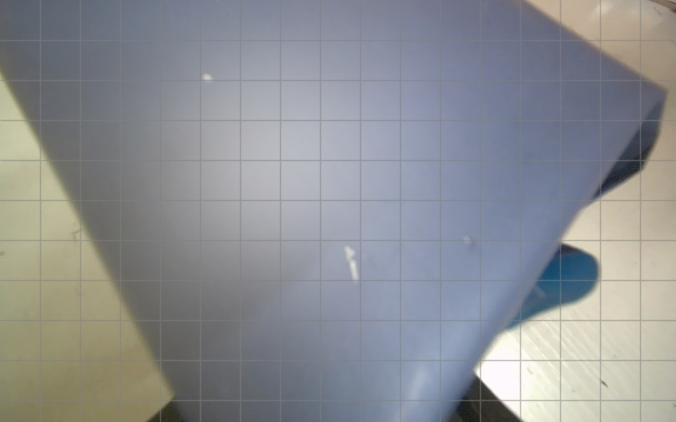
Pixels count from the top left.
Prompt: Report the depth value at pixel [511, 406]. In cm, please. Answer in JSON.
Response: {"estimate_cm": 10.3}

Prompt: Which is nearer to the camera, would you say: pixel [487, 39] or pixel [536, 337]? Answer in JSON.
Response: {"estimate": "pixel [487, 39]"}

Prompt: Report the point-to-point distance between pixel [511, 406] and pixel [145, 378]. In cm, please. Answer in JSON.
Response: {"estimate_cm": 15.6}

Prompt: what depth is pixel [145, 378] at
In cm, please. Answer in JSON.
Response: {"estimate_cm": 9.6}

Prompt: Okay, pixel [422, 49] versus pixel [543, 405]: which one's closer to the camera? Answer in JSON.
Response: {"estimate": "pixel [422, 49]"}

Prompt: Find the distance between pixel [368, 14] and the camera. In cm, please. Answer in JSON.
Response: {"estimate_cm": 6.3}

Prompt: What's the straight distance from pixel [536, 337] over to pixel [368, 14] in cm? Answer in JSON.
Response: {"estimate_cm": 14.8}

